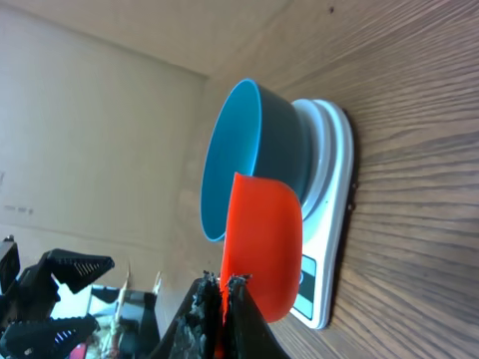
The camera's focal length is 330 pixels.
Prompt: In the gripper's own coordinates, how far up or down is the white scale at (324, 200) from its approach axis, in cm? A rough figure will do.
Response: You'd move 7 centimetres down.

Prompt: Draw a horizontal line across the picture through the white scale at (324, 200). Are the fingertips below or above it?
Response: The fingertips appear below the white scale at (324, 200) in the picture.

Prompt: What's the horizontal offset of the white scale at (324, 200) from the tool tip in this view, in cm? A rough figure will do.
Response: I'd say 9 centimetres to the right.

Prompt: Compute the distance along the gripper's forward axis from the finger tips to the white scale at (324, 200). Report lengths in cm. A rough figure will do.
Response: 19 centimetres along the approach axis.

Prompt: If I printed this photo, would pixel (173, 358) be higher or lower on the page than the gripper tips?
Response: Pixel (173, 358) is lower in the photo.

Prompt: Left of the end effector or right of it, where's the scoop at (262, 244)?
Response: Easy: right.

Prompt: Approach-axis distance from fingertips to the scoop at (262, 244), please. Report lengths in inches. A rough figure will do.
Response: Roughly 1 inch.

